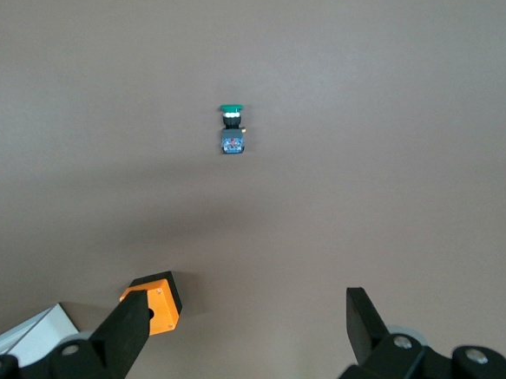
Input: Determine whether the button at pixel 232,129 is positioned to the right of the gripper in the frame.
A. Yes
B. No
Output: B
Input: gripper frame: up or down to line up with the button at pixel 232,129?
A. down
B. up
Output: B
